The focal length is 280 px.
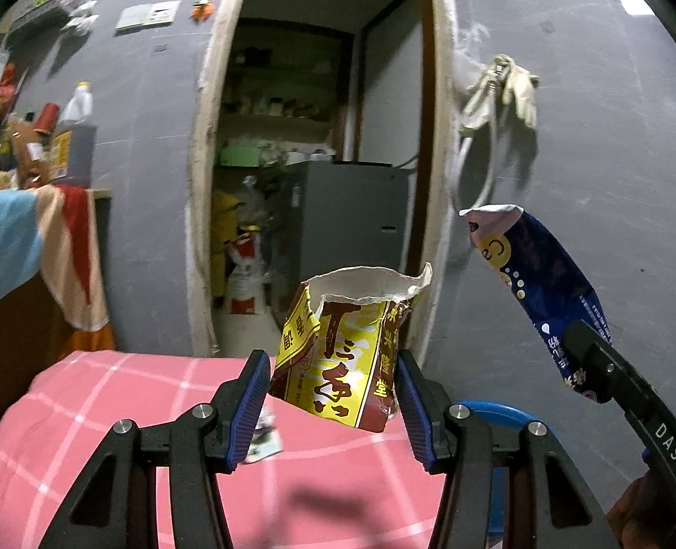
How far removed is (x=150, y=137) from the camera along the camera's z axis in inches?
19.48

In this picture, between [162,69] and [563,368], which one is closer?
[563,368]

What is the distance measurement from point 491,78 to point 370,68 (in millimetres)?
1242

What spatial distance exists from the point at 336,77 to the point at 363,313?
2.20 meters

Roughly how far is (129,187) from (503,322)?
107.6cm

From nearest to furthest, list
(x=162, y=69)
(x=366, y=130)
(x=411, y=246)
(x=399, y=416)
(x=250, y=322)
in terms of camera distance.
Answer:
(x=399, y=416) < (x=162, y=69) < (x=411, y=246) < (x=250, y=322) < (x=366, y=130)

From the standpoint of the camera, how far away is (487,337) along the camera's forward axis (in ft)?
2.63

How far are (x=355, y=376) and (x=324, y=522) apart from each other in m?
0.16

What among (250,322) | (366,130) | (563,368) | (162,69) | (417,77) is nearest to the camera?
(563,368)

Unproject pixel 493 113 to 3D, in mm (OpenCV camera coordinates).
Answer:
(445, -460, 618)

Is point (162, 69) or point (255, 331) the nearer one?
point (162, 69)

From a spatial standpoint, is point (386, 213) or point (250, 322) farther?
point (250, 322)

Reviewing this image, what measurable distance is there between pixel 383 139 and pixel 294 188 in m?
0.69

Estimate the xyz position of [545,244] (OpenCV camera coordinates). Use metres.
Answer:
(0.116, -0.018, 0.126)

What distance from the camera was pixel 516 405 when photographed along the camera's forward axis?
653mm

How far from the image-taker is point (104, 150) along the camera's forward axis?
1.477ft

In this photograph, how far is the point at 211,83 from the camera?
0.52 meters

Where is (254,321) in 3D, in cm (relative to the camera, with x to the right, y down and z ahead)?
(-47.3, 26.4, 153.7)

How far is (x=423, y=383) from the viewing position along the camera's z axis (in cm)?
8.8

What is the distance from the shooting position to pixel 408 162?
1.23 meters

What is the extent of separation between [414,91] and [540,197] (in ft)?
2.91

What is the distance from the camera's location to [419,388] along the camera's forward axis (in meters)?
0.09

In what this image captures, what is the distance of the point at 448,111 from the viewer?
74.9cm
